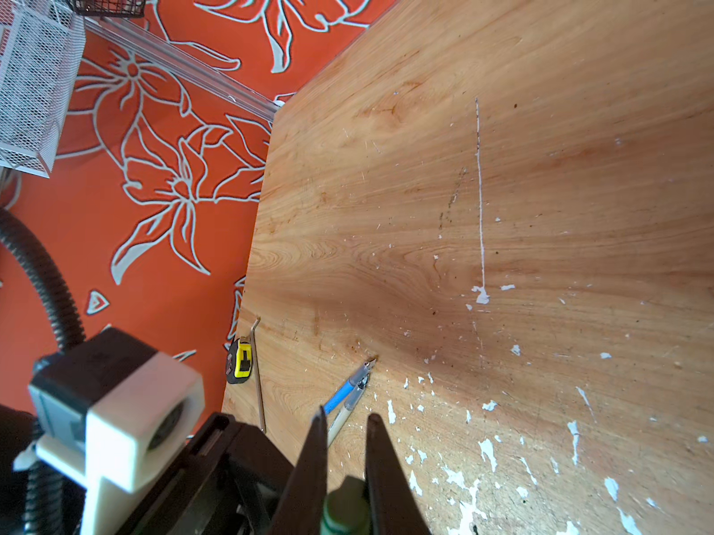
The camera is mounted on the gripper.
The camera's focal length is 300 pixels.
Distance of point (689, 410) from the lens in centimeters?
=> Depth: 15.7 cm.
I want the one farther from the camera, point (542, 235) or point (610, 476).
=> Point (542, 235), I'd say.
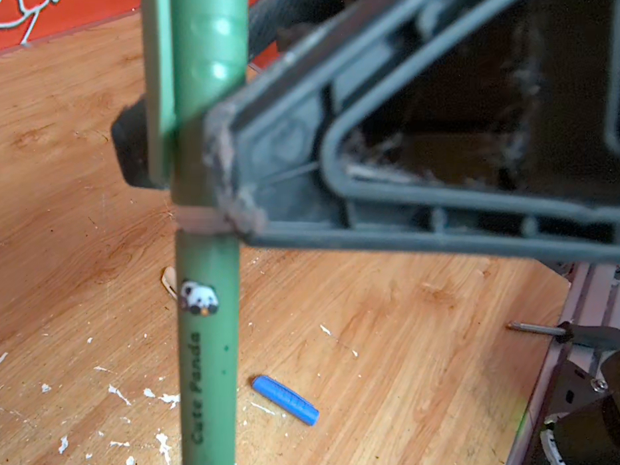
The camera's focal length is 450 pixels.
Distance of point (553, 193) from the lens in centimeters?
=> Depth: 9.1 cm.
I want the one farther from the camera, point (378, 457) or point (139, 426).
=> Point (378, 457), I'd say.
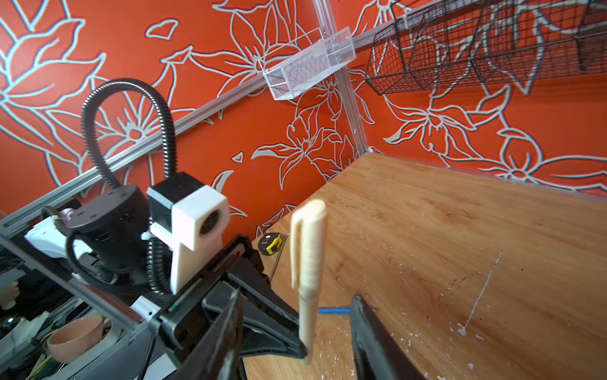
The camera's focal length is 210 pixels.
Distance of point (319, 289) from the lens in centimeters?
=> Depth: 11.8 cm.
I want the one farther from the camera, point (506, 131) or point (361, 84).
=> Point (361, 84), I'd say.
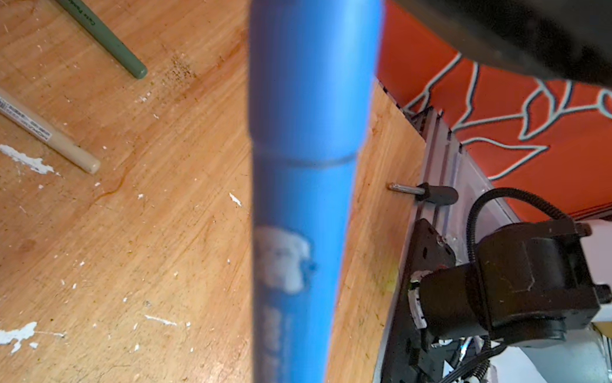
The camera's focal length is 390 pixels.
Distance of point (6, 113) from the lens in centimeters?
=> Depth: 20.8 cm.
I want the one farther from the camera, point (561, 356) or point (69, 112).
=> Point (561, 356), I'd say.
